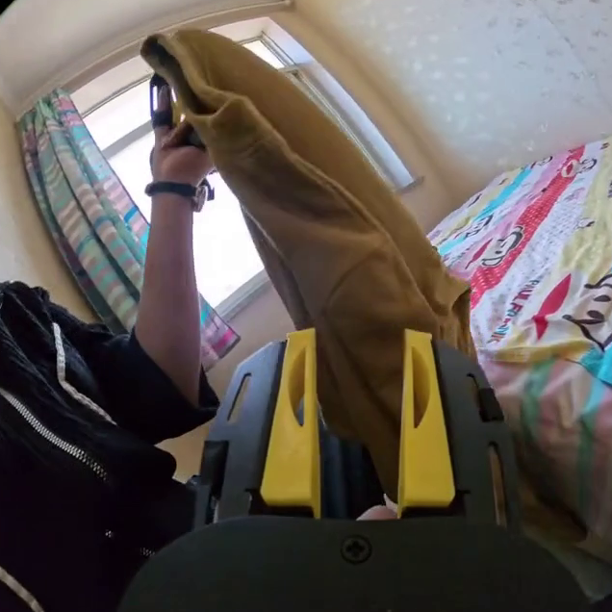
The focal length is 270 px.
The estimated depth of pixel [229, 239] from the camera is 1.58 m.
As far as I can tell, pixel [594, 363] is 0.16 m from the camera.
In this image, the depth of pixel [422, 207] is roughly 1.68 m.
The distance between the camera and pixel [209, 220] comes out to 1.56 m.
Along the camera's viewing axis, pixel [258, 329] is 1.41 m out.
The straight-line distance between pixel [258, 329] and pixel [209, 220] is 0.73 m.
In terms of distance to the camera, between pixel [382, 117] and pixel [483, 161] the larger belongs to pixel [382, 117].
